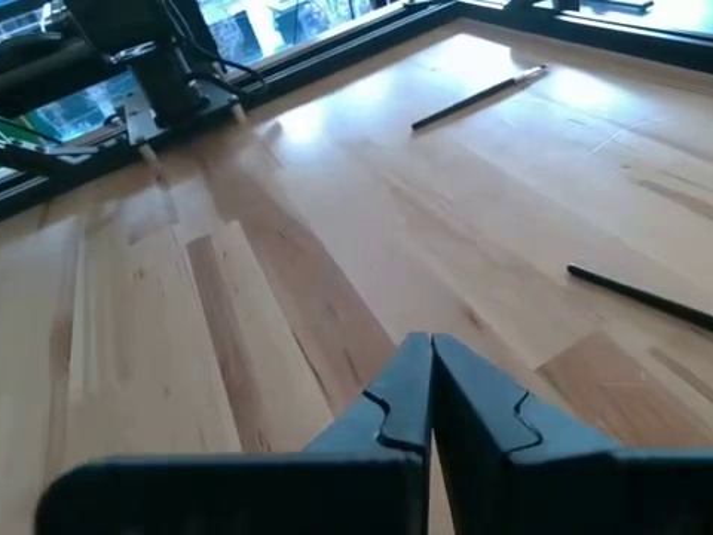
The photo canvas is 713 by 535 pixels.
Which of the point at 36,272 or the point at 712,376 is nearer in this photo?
the point at 712,376

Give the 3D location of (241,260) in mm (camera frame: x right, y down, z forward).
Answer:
(-80, -5, 346)

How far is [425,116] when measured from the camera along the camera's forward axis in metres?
0.431

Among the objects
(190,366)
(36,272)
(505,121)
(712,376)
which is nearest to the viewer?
(712,376)

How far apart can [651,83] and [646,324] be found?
0.250 m

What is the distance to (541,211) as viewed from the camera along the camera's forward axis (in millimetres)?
290

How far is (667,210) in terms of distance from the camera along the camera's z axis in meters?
0.259

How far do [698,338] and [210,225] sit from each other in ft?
1.104

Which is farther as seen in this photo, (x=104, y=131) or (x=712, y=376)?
(x=104, y=131)

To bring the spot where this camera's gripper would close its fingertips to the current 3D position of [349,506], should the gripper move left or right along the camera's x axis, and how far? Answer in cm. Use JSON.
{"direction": "left", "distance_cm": 1.9}

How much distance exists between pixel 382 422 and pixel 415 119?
401mm

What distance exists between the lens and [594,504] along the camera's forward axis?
38mm

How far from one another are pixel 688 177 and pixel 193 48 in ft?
1.690

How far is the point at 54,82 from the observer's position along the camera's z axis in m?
0.808

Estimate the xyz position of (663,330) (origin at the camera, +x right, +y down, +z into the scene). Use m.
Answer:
(0.139, 0.029, 0.207)

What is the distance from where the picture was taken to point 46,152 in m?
0.518

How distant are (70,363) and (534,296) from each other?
0.285 m

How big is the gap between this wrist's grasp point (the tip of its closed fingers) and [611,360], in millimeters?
136

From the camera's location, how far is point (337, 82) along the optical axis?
1.824ft

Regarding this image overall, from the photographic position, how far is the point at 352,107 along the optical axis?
490 millimetres

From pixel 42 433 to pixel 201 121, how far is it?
36.3cm

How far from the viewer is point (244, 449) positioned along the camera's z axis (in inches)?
9.01

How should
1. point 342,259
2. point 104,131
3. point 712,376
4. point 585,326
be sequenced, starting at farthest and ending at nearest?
point 104,131
point 342,259
point 585,326
point 712,376

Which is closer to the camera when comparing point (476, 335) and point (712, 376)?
point (712, 376)

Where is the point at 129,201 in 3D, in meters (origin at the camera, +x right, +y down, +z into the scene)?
(-0.214, -0.063, 0.471)

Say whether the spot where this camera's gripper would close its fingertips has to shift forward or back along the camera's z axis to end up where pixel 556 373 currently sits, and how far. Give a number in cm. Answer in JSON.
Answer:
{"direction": "forward", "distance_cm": 10.0}

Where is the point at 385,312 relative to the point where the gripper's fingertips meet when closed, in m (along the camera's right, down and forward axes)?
(-0.002, 0.006, 0.158)
